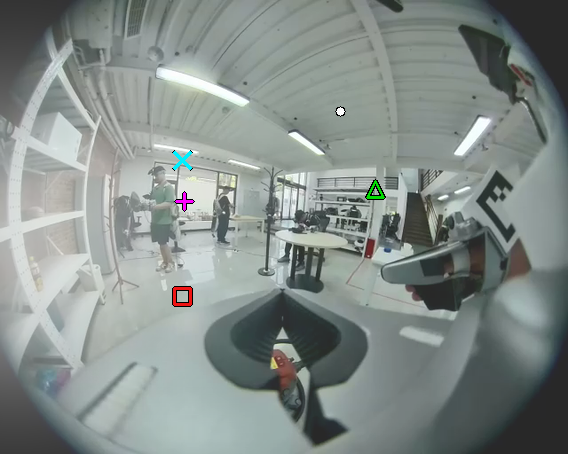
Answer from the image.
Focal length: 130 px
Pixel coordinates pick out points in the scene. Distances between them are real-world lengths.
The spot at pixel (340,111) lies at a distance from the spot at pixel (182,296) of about three hundred forty-five centimetres.
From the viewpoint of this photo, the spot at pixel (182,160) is three hundred seventy-four centimetres away.
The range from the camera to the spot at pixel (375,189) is three hundred fifteen centimetres.
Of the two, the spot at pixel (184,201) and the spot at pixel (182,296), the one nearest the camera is the spot at pixel (182,296).
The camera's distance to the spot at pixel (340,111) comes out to one hundred sixty-six centimetres.
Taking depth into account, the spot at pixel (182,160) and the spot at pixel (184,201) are one hundred forty-seven centimetres apart.
